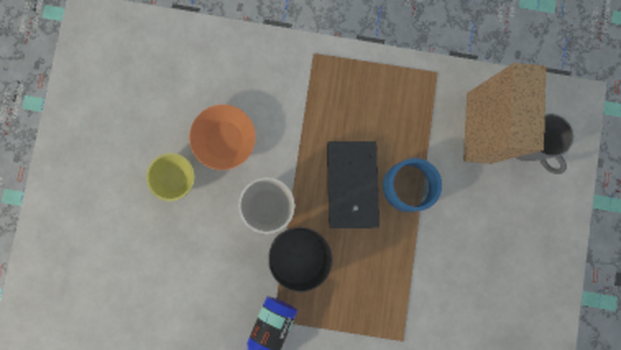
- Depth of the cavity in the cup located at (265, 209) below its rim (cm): 10.6
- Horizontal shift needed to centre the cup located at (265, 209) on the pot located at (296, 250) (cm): 10.1
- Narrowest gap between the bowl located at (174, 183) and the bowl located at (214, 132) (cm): 1.5
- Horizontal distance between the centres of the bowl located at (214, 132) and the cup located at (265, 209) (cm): 14.4
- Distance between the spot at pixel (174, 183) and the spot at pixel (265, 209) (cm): 16.8
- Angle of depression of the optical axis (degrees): 83
